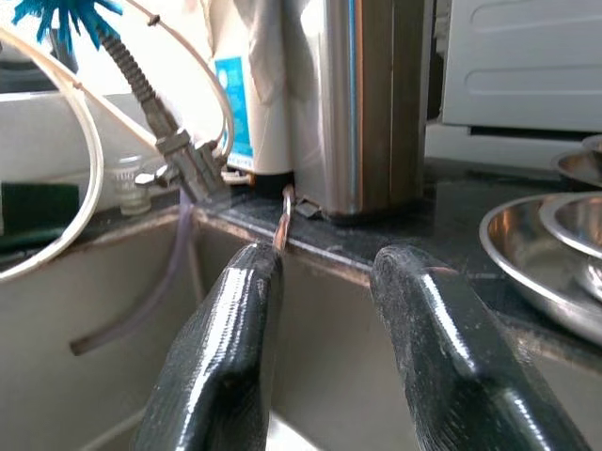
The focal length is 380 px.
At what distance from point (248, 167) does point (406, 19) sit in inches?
8.58

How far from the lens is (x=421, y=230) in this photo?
326 mm

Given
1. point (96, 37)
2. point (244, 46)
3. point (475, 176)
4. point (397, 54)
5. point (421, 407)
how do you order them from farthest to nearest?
1. point (475, 176)
2. point (244, 46)
3. point (397, 54)
4. point (96, 37)
5. point (421, 407)

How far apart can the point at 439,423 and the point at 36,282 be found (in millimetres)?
382

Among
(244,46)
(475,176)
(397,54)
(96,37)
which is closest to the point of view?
(96,37)

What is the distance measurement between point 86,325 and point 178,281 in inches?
4.02

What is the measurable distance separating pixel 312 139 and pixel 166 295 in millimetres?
245

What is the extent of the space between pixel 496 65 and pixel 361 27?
0.332m

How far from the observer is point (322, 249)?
30.7 cm

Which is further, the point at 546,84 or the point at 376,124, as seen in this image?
the point at 546,84

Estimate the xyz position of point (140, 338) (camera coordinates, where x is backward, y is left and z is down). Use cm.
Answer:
(-42.0, 18.2, 12.9)

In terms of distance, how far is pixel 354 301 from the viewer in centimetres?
28.7

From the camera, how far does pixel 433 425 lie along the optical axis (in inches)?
2.56

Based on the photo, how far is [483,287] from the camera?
0.765 ft

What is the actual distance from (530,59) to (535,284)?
453 mm

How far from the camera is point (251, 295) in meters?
0.069

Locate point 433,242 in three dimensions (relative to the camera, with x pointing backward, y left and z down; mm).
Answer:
(-300, -102, 16)

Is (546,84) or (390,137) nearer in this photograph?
(390,137)

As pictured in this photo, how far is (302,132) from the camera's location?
37.0 centimetres

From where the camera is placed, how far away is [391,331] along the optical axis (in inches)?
3.50

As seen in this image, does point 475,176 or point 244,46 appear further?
point 475,176

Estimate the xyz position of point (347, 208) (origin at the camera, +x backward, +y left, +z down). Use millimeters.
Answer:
(-345, -39, -14)

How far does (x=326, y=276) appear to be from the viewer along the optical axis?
301 millimetres
